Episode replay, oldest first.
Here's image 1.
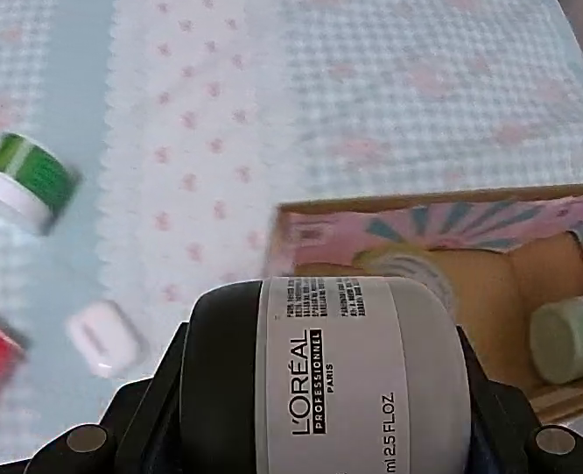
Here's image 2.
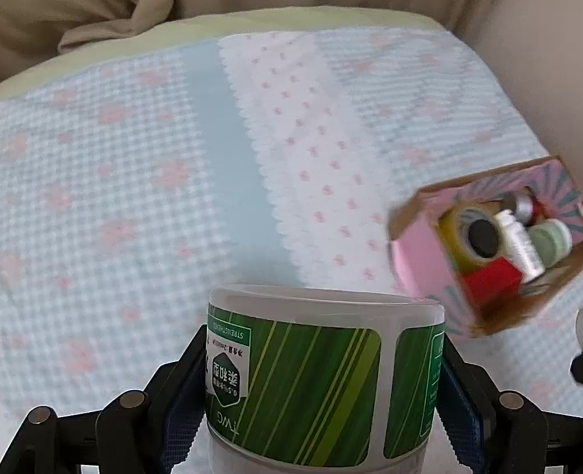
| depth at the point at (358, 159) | 18.8 inches. |
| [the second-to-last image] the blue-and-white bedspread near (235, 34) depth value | 20.5 inches. |
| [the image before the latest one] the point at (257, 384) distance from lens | 3.3 inches. |
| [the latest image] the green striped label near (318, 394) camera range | 2.6 inches. |
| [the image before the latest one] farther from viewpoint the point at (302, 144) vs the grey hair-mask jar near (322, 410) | The point at (302, 144). |
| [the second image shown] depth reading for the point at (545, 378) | 14.4 inches. |
